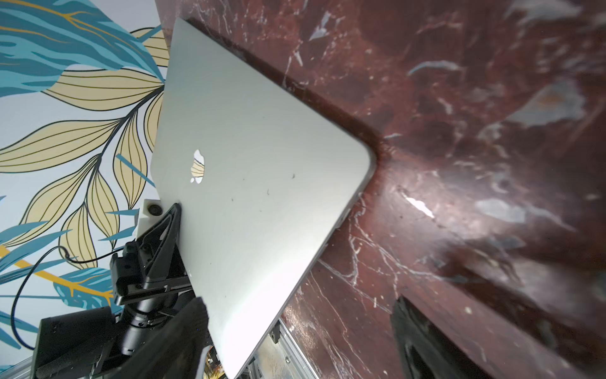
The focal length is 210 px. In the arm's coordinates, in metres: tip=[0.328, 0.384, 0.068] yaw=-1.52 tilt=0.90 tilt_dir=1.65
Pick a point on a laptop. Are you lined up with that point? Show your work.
Laptop: at (266, 174)
Going straight down, the gripper lands at: (375, 249)
Error right in the image: about -0.071 m
Error up in the image: about 0.029 m
Image right, in the arm's axes = (cos(yaw), sin(yaw)) = (cos(-1.52), sin(-1.52)) = (0.051, -0.999)
Image up, in the arm's axes = (-sin(yaw), cos(yaw)) = (0.999, 0.051)
Move = error right * image right + error up * image up = -0.071 * (0.051, -0.999) + 0.029 * (0.999, 0.051) = (0.025, 0.072) m
Goal = tip + move = (0.328, 0.384) + (0.025, 0.072) = (0.353, 0.456) m
Distance to move = sqrt(0.025^2 + 0.072^2) = 0.076 m
Lined up (within 0.02 m)? 0.076 >= 0.02, so no
